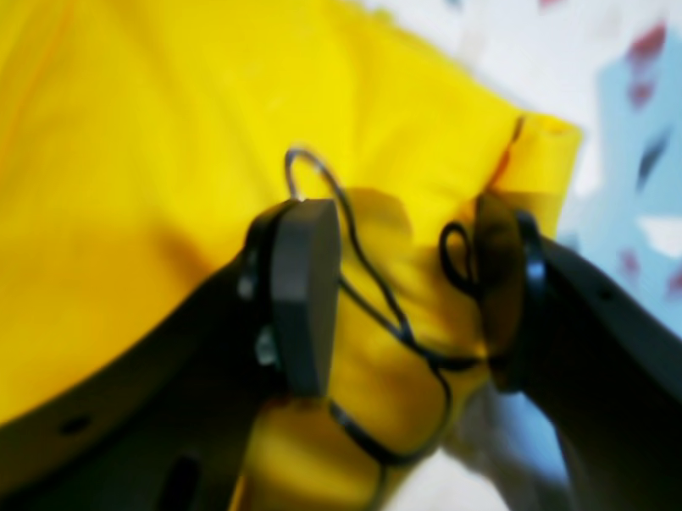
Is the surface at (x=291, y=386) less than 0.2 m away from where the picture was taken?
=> yes
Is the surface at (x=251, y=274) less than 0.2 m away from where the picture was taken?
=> yes
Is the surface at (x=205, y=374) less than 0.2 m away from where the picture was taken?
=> yes
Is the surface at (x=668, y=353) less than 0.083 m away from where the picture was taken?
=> yes
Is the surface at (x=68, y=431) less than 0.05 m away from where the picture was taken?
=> no
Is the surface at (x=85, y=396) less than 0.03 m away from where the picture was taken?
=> no
